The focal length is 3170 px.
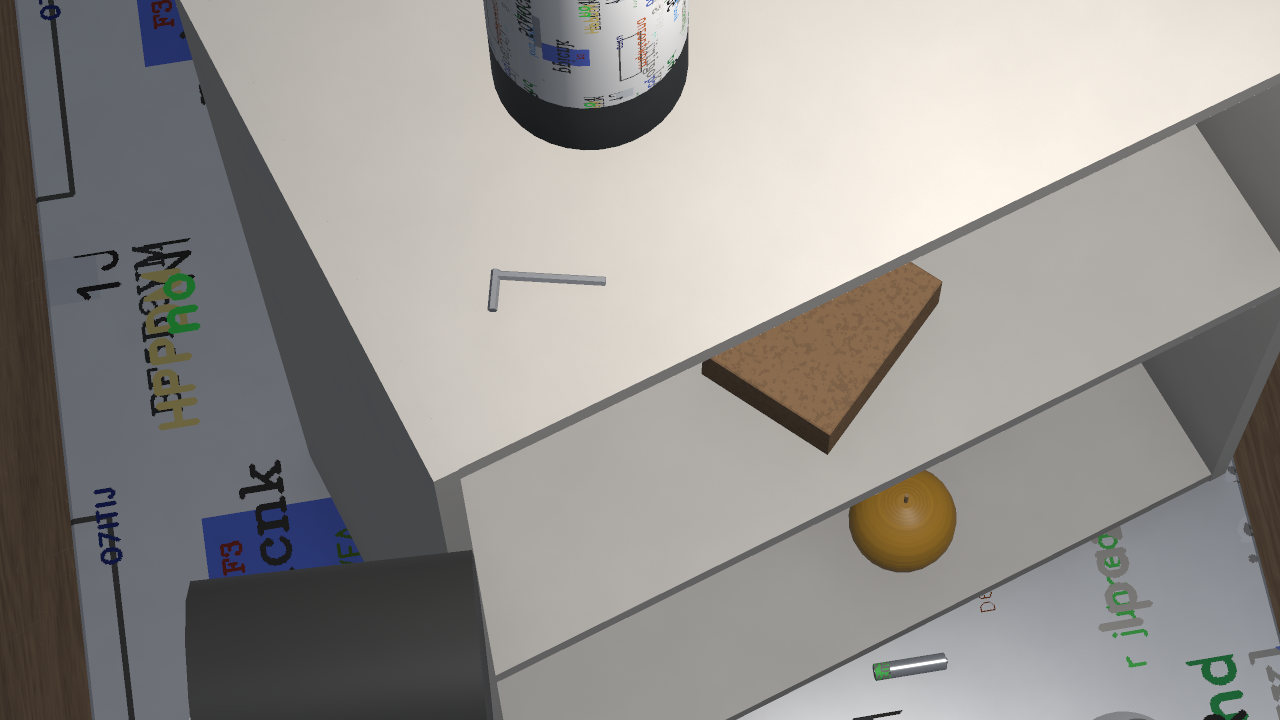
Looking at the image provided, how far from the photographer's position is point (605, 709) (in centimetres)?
190.5

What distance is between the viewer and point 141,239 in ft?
6.702

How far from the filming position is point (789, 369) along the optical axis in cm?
164.0

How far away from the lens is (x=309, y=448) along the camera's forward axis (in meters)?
1.956

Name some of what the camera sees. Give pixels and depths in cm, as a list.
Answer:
- box [829,355]: 164.2 cm

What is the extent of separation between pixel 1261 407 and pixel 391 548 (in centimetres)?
135.4

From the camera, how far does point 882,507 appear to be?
6.205ft

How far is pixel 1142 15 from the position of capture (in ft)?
4.654

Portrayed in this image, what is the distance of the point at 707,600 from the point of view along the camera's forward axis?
193.1 centimetres

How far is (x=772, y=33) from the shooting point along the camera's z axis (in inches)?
55.79

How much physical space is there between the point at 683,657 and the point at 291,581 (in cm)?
70.4

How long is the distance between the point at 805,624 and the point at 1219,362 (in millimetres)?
295

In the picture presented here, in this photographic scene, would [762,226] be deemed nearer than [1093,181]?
Yes

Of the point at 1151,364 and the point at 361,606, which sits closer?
the point at 361,606

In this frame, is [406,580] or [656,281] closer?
[406,580]

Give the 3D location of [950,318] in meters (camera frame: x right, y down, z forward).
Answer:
(0.165, -0.022, 1.682)

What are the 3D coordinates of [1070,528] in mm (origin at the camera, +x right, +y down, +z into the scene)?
(265, 104, 1946)

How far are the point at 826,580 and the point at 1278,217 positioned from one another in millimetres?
402
